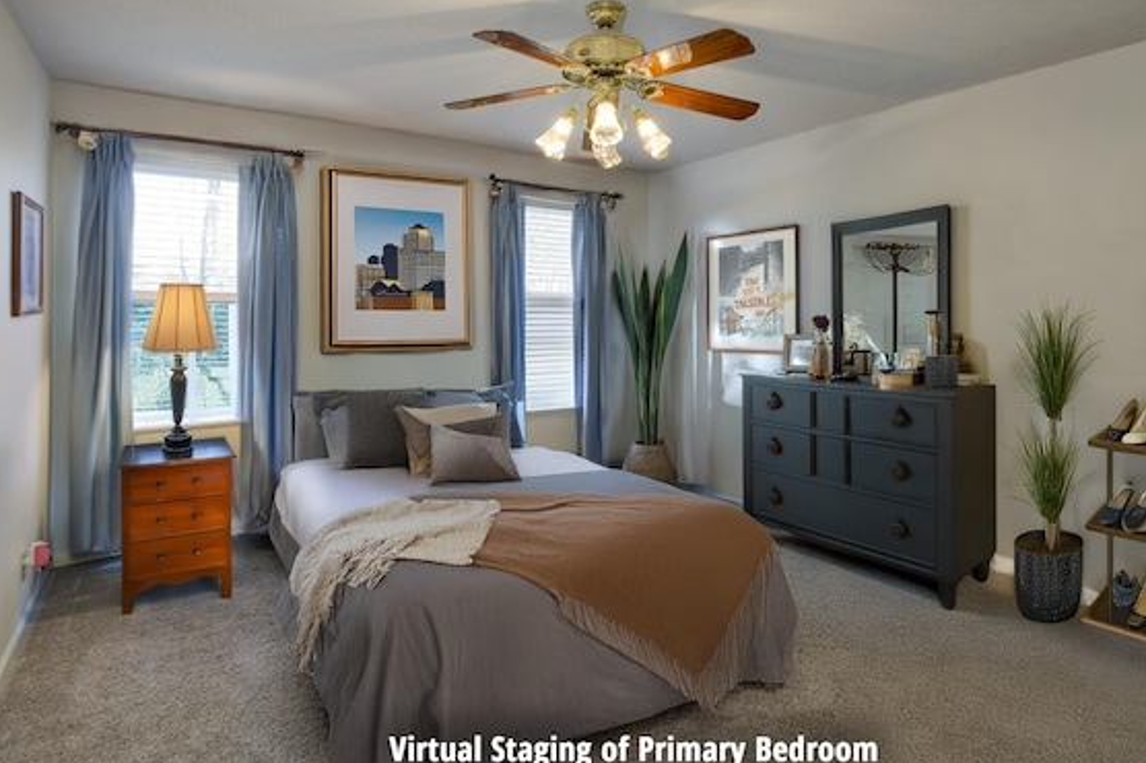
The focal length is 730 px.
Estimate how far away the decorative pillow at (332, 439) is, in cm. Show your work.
Edge pixels: (336, 406), (337, 465)
Actual size across the line of sight ≈ 31.3 cm
Size in pixels = sqrt((337 - 336)^2 + (465 - 406)^2) = 59 px
Distance from the camera = focal length * actual size / size in pixels = 730 * 31.3 / 59 = 387.3 cm
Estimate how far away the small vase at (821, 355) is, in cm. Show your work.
Edge pixels: (823, 331), (819, 379)
Actual size across the line of sight ≈ 26.6 cm
Size in pixels = sqrt((823 - 819)^2 + (379 - 331)^2) = 48 px
Distance from the camera = focal length * actual size / size in pixels = 730 * 26.6 / 48 = 404.5 cm
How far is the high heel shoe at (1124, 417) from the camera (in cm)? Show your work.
Edge pixels: (1138, 401), (1107, 439)
Actual size across the line of sight ≈ 20.6 cm
Size in pixels = sqrt((1138 - 1107)^2 + (439 - 401)^2) = 49 px
Distance from the camera = focal length * actual size / size in pixels = 730 * 20.6 / 49 = 306.9 cm
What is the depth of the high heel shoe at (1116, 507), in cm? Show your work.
Edge pixels: (1129, 483), (1107, 527)
Actual size across the line of sight ≈ 20.7 cm
Size in pixels = sqrt((1129 - 1107)^2 + (527 - 483)^2) = 49 px
Distance from the camera = focal length * actual size / size in pixels = 730 * 20.7 / 49 = 308.4 cm
